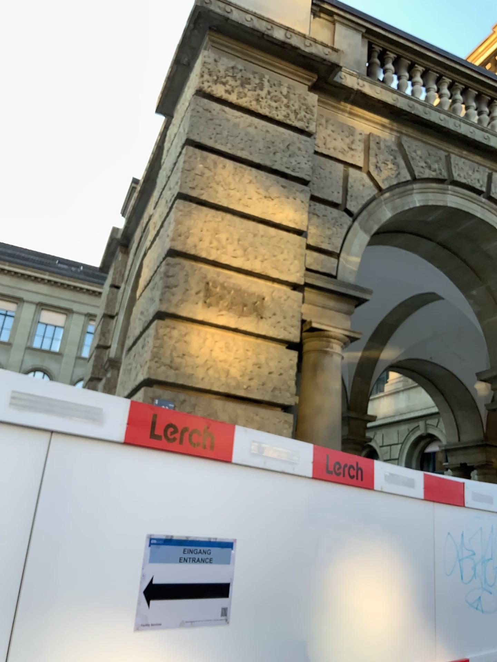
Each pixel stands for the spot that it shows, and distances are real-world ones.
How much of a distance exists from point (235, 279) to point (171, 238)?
0.59m

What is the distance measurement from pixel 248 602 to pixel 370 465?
102 centimetres

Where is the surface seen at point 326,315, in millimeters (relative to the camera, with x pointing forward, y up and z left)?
(4883, 75, -690)

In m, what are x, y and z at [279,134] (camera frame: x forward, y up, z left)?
(4.98, 1.70, -0.29)

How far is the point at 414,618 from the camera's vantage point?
115 inches

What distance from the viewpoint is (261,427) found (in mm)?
4102

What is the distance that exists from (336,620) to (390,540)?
1.86 feet

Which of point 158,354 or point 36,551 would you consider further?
point 158,354

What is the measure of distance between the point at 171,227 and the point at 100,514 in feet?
9.50

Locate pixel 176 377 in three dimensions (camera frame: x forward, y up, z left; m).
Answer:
(3.94, -0.38, 0.51)

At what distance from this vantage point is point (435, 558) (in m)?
3.18

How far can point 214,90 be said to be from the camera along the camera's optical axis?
4.82m

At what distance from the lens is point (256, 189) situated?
15.4 feet

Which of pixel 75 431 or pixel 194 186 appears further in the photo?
pixel 194 186

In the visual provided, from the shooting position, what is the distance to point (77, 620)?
5.51ft

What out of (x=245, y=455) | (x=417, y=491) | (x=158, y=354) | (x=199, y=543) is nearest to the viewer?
(x=199, y=543)

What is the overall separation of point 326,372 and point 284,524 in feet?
7.90

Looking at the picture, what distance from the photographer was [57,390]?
1.74 meters

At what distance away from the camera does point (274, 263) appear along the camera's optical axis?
4531mm

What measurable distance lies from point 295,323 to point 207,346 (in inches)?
30.6

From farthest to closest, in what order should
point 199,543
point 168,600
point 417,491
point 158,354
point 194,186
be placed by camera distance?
point 194,186, point 158,354, point 417,491, point 199,543, point 168,600

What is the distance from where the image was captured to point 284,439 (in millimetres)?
2461

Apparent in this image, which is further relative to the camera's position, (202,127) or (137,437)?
(202,127)
